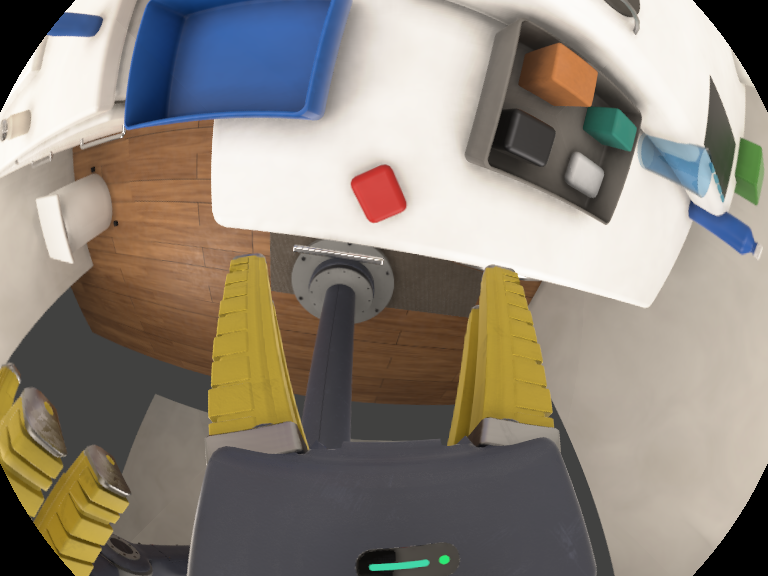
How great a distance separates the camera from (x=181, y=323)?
4.790 feet

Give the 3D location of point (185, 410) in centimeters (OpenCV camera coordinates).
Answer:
(-236.4, 145.9, 213.0)

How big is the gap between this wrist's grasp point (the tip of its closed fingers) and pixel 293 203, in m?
0.20

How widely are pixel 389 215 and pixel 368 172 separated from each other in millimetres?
54

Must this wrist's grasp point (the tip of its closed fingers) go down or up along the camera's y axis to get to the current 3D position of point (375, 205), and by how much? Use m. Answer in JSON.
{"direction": "up", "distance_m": 0.091}

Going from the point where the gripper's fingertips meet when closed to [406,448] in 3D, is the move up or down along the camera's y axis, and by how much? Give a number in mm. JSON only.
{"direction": "down", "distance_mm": 38}

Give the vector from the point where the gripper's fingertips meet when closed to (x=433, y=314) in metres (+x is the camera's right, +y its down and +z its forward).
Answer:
(0.304, 0.159, 1.365)

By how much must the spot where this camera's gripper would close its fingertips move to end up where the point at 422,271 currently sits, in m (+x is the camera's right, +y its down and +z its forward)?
(0.207, -0.088, 1.181)

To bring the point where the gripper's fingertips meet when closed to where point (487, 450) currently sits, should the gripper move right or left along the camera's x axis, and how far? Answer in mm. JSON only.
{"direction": "right", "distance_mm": 30}

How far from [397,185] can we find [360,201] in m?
0.04

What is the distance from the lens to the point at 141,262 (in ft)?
3.79

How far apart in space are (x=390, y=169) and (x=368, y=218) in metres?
0.06

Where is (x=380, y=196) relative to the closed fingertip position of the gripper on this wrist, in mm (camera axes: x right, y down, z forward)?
(1, -100, 116)

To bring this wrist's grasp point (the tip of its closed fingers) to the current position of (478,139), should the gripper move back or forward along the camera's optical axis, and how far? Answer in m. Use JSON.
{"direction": "forward", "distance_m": 0.071}

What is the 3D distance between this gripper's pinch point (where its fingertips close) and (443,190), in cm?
19.2

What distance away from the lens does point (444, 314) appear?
1507 mm

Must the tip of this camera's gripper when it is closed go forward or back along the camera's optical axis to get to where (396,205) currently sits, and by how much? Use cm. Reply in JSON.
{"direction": "forward", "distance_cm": 12.3}

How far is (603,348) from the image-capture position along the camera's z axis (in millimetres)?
881

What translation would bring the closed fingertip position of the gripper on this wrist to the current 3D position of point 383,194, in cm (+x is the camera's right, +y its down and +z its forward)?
(0.4, -10.1, 11.5)

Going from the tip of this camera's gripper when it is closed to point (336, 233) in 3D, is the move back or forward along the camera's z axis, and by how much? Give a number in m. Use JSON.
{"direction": "forward", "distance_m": 0.160}
